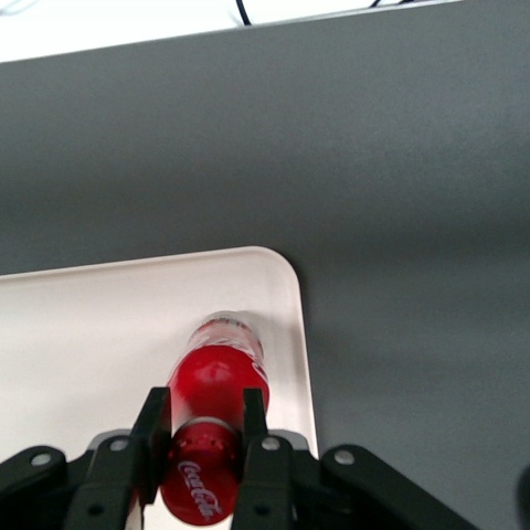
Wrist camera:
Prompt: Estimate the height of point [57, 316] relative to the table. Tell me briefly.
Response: Its height is 0.0 centimeters.

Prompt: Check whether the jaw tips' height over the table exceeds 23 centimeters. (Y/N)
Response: N.

